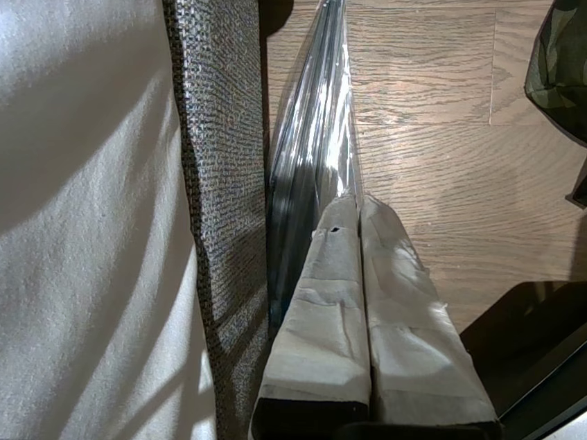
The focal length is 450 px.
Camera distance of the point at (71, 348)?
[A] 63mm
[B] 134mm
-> B
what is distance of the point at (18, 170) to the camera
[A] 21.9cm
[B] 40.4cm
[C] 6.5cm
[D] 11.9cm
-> D
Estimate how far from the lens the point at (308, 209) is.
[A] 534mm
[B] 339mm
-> A
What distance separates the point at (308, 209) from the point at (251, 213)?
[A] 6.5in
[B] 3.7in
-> A
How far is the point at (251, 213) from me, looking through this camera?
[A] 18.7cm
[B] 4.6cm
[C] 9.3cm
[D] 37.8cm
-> D
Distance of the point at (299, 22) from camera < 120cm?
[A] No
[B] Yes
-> B
